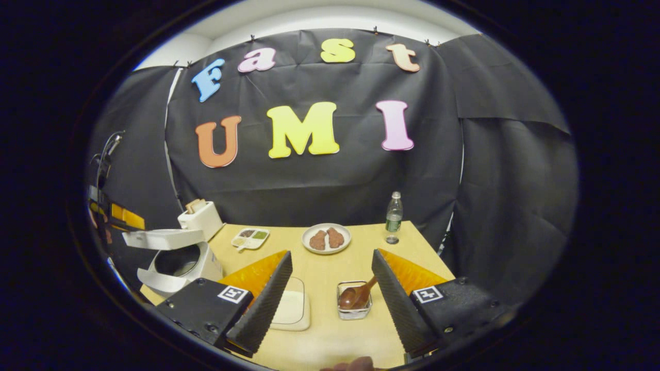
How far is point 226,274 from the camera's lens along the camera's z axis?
0.426 metres

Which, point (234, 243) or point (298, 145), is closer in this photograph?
point (234, 243)

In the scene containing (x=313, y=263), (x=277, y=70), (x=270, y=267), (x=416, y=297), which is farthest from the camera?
(x=277, y=70)

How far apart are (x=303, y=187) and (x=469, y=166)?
0.958m

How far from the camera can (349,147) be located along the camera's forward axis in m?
0.807

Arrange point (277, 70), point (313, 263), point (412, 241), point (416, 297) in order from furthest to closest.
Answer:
1. point (277, 70)
2. point (412, 241)
3. point (313, 263)
4. point (416, 297)

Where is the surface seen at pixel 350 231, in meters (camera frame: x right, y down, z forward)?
(0.085, 0.218, 0.719)

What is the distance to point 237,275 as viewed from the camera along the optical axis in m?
0.087

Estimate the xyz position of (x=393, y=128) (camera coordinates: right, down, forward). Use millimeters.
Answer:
(322, -358, 772)

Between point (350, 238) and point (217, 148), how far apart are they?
860 millimetres

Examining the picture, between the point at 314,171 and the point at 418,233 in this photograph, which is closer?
the point at 418,233

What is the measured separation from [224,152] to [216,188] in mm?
240

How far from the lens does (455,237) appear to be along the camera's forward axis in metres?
0.815

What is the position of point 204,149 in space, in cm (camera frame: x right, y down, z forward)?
(-72.4, -25.6, 71.7)

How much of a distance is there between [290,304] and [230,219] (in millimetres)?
717

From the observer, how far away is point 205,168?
75.0cm

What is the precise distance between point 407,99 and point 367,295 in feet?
3.299

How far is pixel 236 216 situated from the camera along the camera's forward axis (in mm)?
840

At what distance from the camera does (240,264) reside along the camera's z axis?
497 mm

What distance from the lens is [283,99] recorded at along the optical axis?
744 mm

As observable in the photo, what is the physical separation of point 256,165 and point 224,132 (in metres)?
0.299

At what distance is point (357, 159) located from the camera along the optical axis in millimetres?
813

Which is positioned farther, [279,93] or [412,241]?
[279,93]
